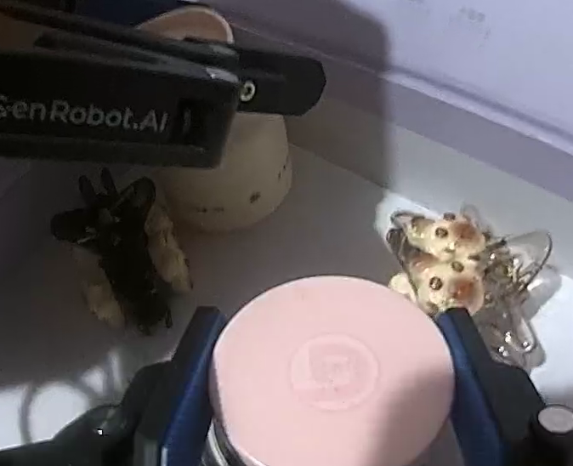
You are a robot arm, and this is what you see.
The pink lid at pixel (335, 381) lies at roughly 0.098 m from the camera.
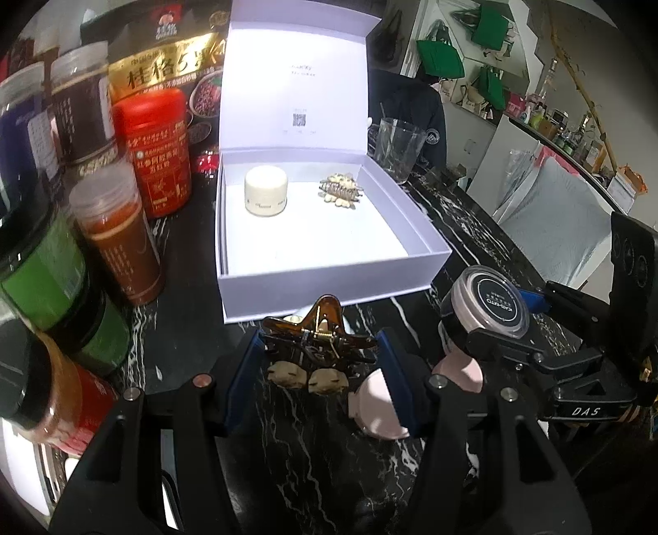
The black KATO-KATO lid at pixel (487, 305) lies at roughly 0.135 m from the camera.
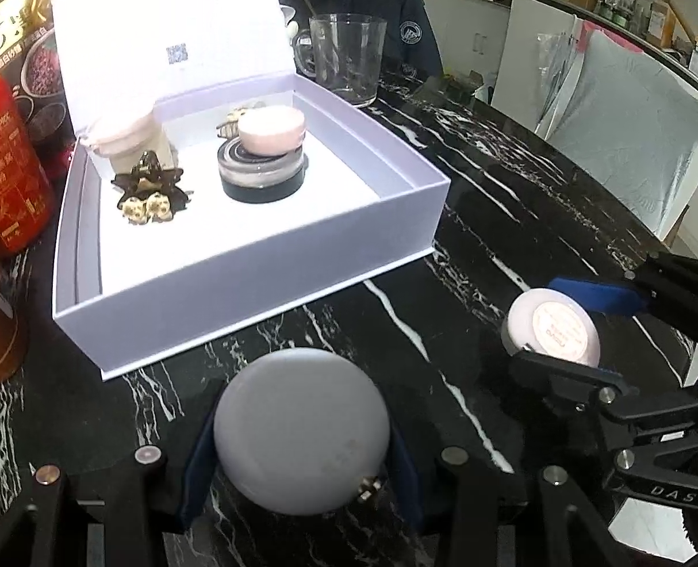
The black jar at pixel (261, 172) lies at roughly 0.237 m from the camera.
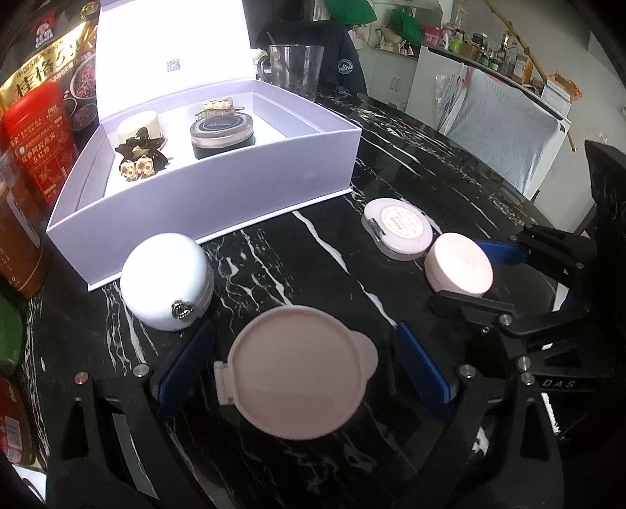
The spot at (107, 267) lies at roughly 0.118 m from the camera.
